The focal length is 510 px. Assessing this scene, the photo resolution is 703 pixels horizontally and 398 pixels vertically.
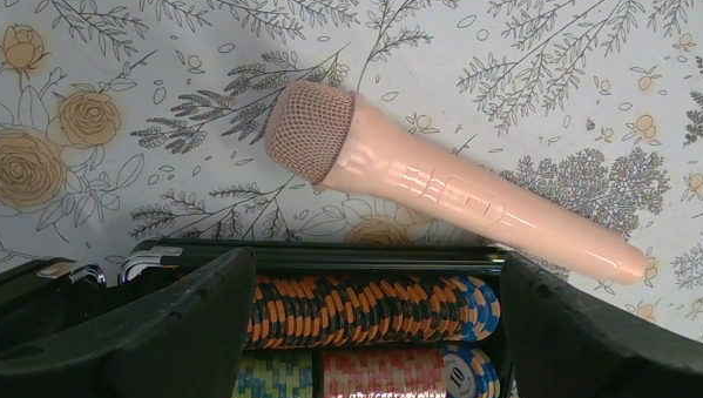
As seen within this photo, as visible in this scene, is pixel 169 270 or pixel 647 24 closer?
pixel 169 270

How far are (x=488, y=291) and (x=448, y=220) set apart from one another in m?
0.049

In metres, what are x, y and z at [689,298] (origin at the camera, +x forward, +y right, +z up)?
(0.337, 0.237, -0.070)

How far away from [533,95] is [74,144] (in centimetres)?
23.9

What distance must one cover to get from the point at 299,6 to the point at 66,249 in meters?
0.169

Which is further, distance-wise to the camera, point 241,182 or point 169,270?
point 241,182

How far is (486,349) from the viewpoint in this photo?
0.927 feet

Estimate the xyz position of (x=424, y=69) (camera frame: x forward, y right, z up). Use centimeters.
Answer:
(26.5, 3.9, 6.8)

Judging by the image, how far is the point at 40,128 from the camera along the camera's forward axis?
245 mm

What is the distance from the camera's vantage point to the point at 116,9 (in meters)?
0.235

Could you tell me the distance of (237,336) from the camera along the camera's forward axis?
0.134 metres

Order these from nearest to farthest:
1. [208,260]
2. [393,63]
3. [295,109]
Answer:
[295,109] < [208,260] < [393,63]

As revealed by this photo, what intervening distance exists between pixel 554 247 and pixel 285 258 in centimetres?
14.5

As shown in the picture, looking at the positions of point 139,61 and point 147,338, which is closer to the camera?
point 147,338

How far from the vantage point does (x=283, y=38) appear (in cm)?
25.0

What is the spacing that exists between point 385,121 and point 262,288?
9.9 cm

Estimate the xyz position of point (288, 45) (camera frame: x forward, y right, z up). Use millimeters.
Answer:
(251, -31, 76)

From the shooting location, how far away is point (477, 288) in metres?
0.269

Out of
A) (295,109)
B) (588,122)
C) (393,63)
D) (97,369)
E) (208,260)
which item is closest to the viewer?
(97,369)

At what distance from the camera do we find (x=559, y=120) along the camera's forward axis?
284mm

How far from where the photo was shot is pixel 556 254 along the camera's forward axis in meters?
0.274

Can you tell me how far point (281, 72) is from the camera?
254 mm

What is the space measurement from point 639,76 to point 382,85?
0.507 feet
